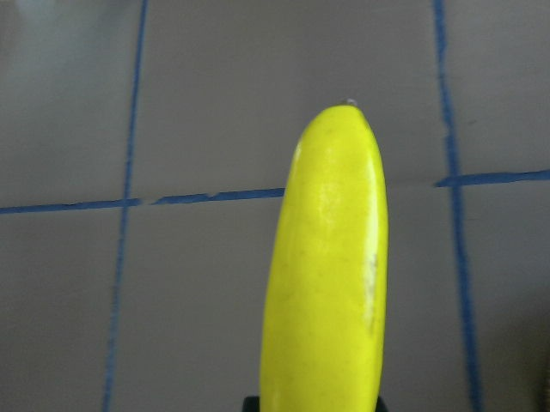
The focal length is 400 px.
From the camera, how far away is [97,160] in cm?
55.8

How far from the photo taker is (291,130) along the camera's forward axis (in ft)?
1.49

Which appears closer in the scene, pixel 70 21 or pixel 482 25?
pixel 482 25

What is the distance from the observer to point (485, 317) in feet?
1.12

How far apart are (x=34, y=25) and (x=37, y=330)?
20.31 inches

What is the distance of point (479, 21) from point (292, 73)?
0.660ft

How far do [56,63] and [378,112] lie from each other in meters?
0.53

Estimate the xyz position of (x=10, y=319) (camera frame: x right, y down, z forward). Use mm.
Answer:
(-373, 162, 555)

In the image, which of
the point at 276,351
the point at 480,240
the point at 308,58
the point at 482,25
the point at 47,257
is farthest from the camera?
the point at 47,257

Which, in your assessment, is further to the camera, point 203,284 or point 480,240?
point 203,284

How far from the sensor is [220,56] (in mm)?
517

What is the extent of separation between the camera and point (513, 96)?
373 mm

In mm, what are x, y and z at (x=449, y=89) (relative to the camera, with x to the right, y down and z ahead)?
(173, -115, 397)

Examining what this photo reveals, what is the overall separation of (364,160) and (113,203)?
0.46 m

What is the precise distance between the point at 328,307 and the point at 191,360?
1.201 ft

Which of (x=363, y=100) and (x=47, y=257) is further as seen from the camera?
(x=47, y=257)

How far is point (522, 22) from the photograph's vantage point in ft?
1.26

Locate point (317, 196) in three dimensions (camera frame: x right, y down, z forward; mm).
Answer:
(14, -3, 133)

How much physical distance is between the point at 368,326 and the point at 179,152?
43.0cm

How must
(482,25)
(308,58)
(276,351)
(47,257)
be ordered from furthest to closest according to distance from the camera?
1. (47,257)
2. (308,58)
3. (482,25)
4. (276,351)

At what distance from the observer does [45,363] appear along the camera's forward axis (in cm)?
51.4

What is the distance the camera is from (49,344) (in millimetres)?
519

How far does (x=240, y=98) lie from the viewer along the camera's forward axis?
1.608ft
